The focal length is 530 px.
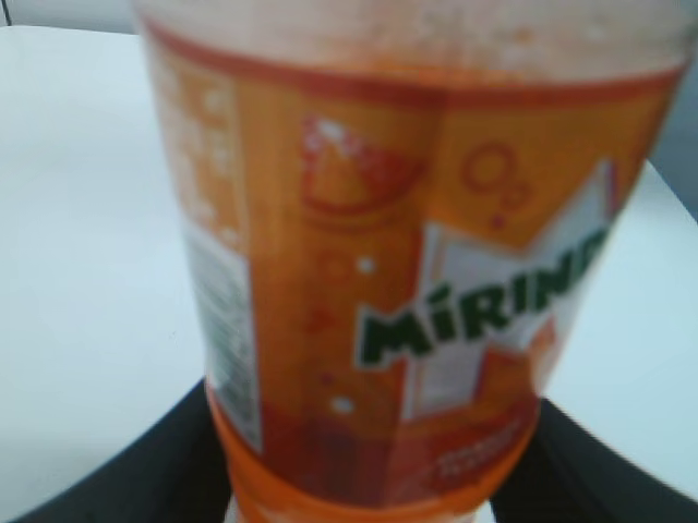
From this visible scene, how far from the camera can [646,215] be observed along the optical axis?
31.9 cm

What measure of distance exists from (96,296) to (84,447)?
7.3 centimetres

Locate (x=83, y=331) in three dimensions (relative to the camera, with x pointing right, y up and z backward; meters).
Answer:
(-0.109, -0.036, -0.221)

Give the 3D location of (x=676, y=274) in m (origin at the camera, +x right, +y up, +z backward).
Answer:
(0.169, -0.016, -0.280)

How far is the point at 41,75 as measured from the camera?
0.400 m

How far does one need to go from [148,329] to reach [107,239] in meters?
0.067

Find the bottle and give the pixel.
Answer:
(404, 262)

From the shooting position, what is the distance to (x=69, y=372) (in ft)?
0.674

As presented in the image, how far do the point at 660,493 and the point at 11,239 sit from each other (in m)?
0.280

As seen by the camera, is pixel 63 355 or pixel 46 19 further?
pixel 46 19

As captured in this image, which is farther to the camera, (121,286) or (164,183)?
(164,183)

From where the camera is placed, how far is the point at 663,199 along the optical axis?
1.096 feet

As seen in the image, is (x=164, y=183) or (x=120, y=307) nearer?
(x=120, y=307)

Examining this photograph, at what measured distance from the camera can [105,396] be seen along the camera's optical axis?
0.652 ft

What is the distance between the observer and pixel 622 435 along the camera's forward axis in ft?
0.669

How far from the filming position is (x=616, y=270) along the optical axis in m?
0.279

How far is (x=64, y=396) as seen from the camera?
0.198 metres

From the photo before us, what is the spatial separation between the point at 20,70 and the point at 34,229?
0.203 m
